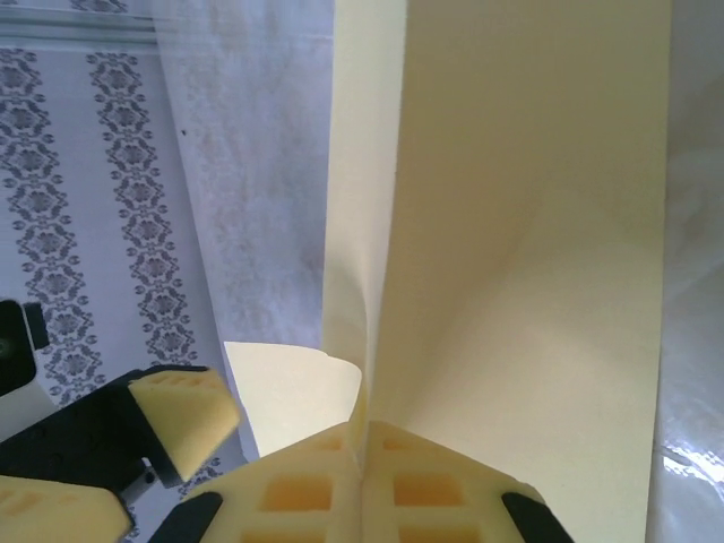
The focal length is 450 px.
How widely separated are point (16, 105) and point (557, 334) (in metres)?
0.757

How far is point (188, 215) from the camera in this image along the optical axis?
27.26 inches

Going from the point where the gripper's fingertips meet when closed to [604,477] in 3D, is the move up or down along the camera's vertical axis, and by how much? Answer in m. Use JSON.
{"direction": "down", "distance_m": 0.019}

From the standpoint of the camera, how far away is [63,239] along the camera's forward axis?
624 millimetres

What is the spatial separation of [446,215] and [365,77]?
0.079m

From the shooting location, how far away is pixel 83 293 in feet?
2.079

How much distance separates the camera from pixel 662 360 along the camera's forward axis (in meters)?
0.101

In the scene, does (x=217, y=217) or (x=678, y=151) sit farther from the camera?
(x=217, y=217)

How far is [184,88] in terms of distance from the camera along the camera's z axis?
54.1cm

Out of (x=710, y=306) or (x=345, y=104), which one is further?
(x=345, y=104)

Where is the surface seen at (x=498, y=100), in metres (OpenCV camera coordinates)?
(0.037, -0.048, 0.121)

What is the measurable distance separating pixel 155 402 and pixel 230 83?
27.3 centimetres

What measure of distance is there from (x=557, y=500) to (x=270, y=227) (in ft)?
0.876

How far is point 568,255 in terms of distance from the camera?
113 mm

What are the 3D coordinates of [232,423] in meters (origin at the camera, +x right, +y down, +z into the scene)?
(-0.056, 0.063, 0.191)

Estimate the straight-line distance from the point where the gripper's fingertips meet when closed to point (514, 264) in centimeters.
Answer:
6.7

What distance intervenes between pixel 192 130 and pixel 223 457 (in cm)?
49.0

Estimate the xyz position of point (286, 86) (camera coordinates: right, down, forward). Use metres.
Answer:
(-0.045, -0.113, 0.264)

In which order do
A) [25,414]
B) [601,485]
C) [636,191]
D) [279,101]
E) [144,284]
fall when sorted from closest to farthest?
[636,191], [601,485], [25,414], [279,101], [144,284]

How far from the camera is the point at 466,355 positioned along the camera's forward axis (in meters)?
0.147

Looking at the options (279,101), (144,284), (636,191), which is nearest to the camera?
(636,191)

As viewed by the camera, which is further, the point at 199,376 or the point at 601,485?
the point at 199,376

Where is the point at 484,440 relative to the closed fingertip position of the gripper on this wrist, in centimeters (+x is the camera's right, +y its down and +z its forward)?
(4.0, 1.9, 5.4)

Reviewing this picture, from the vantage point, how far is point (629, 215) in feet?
0.327

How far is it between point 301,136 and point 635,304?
8.02 inches

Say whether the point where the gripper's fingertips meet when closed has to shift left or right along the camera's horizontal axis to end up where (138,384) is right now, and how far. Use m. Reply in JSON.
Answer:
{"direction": "left", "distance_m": 0.106}

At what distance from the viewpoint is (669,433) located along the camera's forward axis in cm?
10.3
